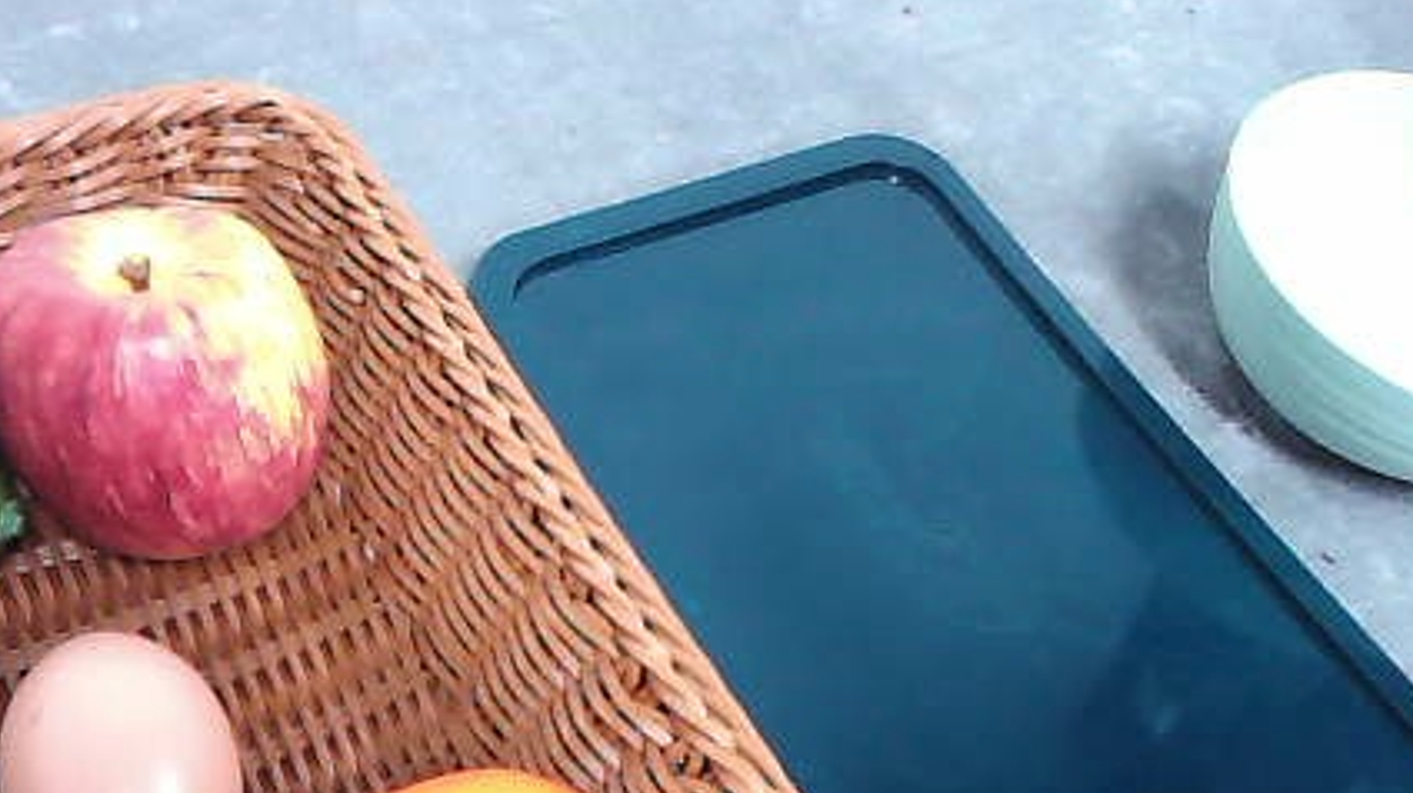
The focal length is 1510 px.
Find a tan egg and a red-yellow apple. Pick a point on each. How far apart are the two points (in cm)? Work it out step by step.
Tan egg: at (118, 761), depth ≈ 28.2 cm
Red-yellow apple: at (154, 371), depth ≈ 30.2 cm
Difference in the image plane ≈ 7.5 cm
Depth difference = 30.2 - 28.2 = 2.0 cm
Distance = √(difference in the image plane² + depth difference²) = √(7.5² + 2.0²) = 7.8 cm
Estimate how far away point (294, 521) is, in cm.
36.7
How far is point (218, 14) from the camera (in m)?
0.484
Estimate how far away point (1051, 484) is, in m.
0.417
